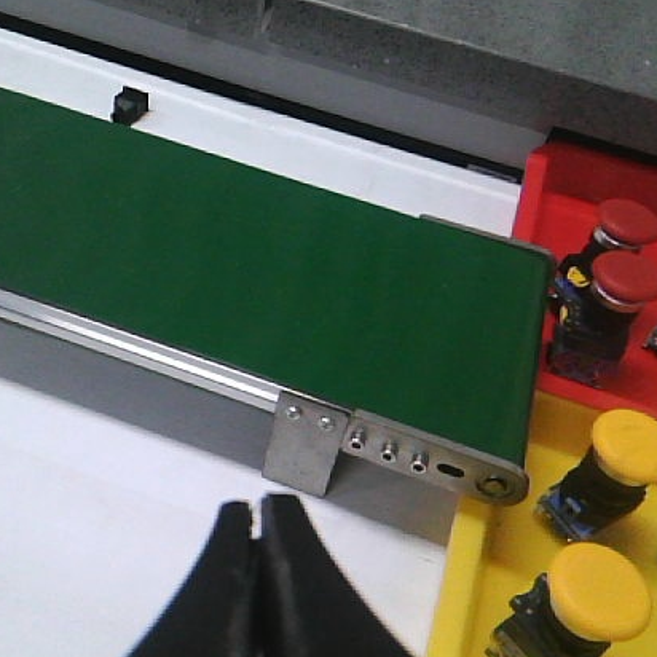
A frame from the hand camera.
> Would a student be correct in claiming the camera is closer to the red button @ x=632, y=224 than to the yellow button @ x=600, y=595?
no
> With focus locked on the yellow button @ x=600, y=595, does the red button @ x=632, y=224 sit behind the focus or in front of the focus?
behind the focus
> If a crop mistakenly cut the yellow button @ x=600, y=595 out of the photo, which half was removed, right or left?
right
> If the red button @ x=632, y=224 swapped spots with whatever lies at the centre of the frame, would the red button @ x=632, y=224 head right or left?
left
